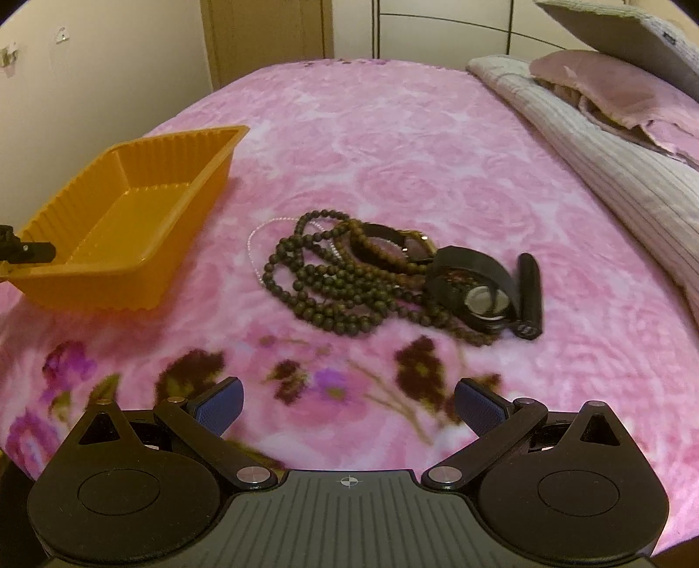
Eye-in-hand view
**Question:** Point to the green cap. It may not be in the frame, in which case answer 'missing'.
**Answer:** missing

**Question:** What distance separates the black cylinder at x=530, y=297 from the camera? Tell me briefly. It may not be in the frame, in which case answer 'missing'.
**Answer:** Somewhere near 0.211m.

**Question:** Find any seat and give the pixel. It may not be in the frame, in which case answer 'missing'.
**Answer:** missing

